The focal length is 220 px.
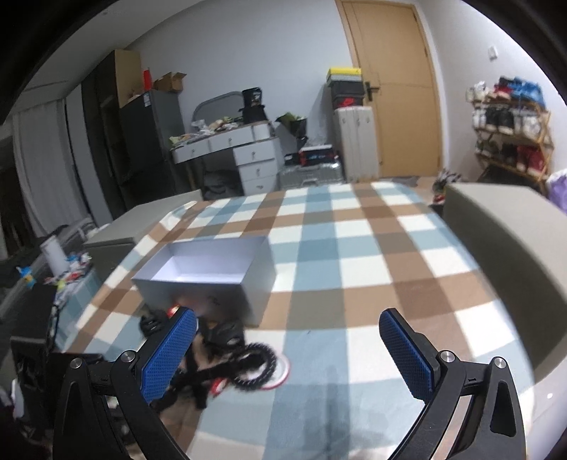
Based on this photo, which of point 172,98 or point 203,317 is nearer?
point 203,317

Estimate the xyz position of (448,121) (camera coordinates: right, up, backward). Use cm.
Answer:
(169.6, 132.0, -157.2)

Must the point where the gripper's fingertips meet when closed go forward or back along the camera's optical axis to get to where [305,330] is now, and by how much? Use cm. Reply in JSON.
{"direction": "forward", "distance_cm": 8.8}

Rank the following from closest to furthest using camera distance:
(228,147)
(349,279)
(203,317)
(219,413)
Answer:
(219,413) → (203,317) → (349,279) → (228,147)

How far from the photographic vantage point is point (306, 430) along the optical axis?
124 mm

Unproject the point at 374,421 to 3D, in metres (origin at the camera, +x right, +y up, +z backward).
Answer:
(0.066, -0.136, -0.118)

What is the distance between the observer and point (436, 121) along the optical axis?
1649 millimetres

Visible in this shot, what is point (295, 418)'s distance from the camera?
0.135 metres

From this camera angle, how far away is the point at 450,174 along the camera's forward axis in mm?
1574

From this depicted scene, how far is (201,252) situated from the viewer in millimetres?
313

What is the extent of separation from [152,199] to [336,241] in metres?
2.252

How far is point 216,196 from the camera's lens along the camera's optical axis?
77.59 inches

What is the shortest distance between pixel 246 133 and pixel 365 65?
4.554 feet

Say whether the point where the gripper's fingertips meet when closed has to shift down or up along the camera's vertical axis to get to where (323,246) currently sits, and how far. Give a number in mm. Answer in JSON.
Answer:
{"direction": "up", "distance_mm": 36}

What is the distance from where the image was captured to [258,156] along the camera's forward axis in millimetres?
1690

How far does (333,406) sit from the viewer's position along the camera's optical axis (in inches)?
5.49

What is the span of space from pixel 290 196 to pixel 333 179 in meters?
0.985

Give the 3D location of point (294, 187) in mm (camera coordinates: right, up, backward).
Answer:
(37, 424, -1544)

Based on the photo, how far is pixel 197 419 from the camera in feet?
0.446

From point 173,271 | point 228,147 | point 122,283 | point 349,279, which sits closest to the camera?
point 349,279

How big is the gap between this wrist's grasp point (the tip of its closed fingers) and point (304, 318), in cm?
11.2

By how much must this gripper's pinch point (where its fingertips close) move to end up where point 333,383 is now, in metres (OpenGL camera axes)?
(0.037, -0.082, -0.030)

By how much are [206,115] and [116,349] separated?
90.18 inches

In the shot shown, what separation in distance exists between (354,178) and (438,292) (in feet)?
5.188

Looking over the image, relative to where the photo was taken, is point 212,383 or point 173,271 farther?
point 173,271

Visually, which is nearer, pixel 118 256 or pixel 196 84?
pixel 118 256

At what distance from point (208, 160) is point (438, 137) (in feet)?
8.334
